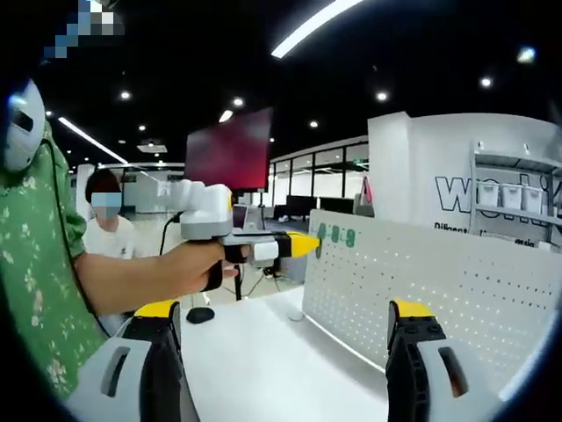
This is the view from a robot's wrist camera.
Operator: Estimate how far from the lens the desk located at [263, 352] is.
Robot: Approximately 404 mm.
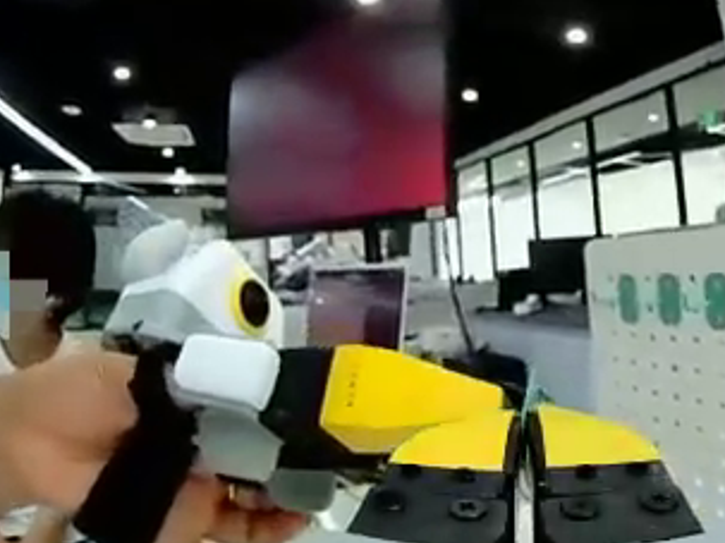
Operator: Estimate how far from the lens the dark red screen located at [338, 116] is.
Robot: Approximately 780 mm.
